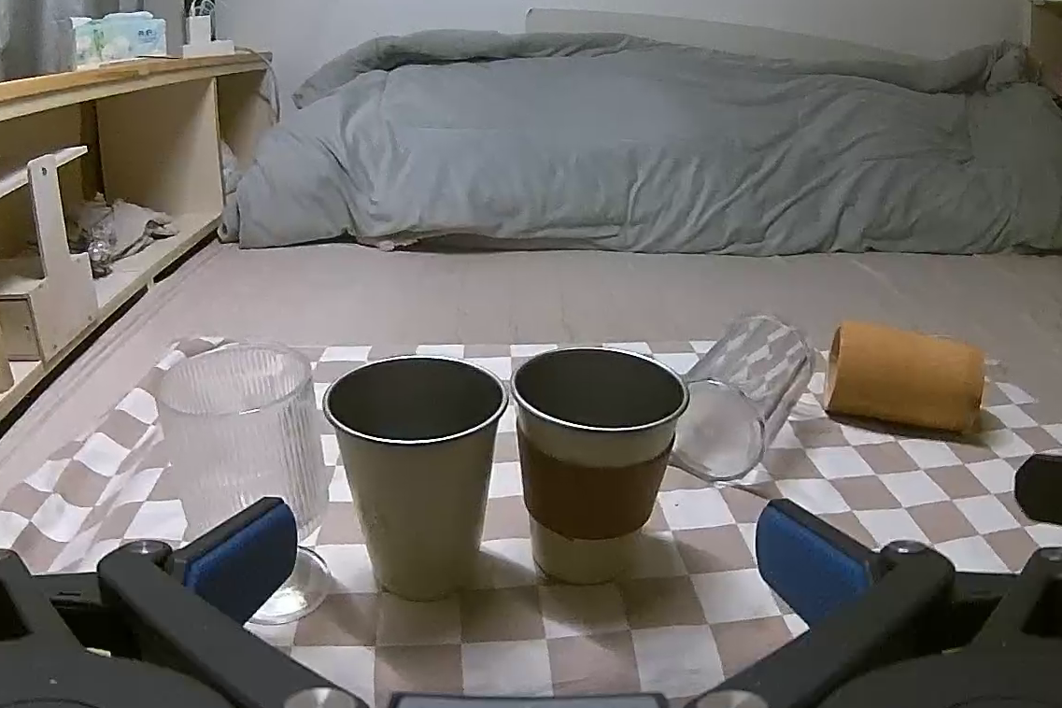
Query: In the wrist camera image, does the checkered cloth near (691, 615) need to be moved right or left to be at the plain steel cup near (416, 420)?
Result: left
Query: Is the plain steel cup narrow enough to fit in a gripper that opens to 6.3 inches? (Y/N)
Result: Y.
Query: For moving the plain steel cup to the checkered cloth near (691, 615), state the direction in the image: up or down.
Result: down
